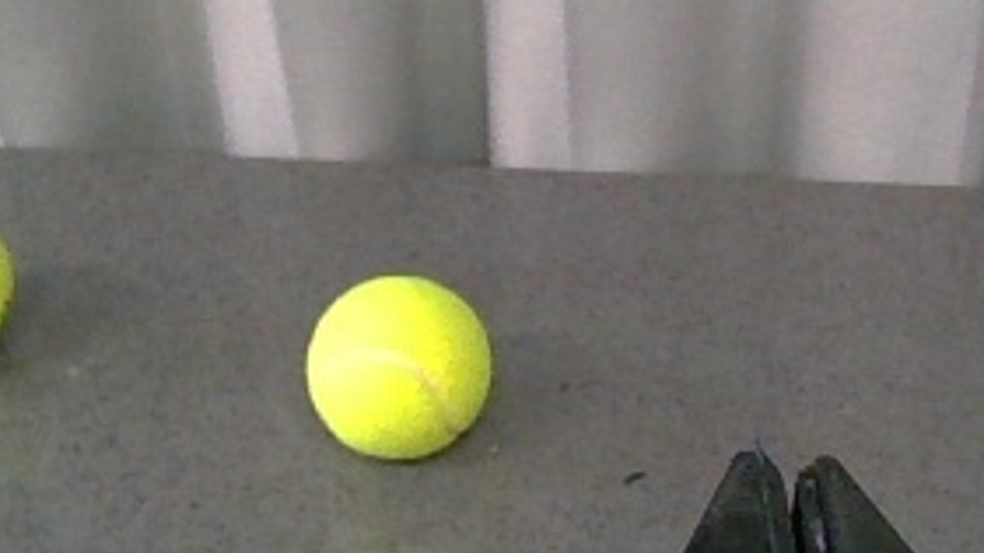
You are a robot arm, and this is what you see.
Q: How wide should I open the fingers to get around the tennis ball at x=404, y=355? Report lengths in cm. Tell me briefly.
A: Close to 6.4 cm.
